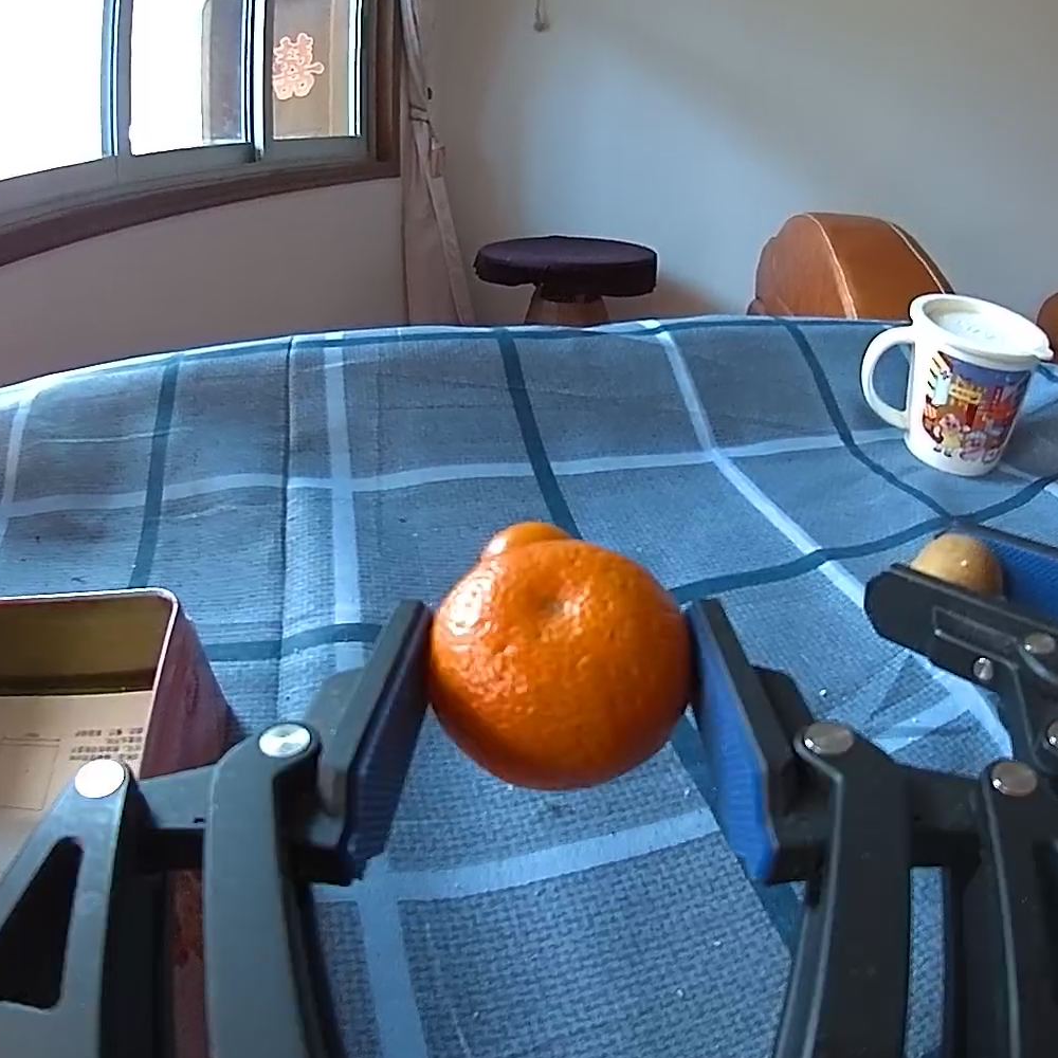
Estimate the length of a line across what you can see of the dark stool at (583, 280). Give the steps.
Actual size ≈ 56.4 cm
Opposite edges: (478, 275), (654, 285)
Apparent size = √((654 - 478)² + (285 - 275)²) = 176 px
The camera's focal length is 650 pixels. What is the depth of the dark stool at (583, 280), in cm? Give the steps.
Distance from the camera = focal length × actual size / apparent size = 650 × 56.4 / 176 = 208.3 cm
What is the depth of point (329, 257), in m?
1.841
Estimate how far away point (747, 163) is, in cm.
214.6
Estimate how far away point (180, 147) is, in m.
1.276
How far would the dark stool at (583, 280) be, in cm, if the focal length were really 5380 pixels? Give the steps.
Distance from the camera = focal length × actual size / apparent size = 5380 × 56.4 / 176 = 1724.0 cm
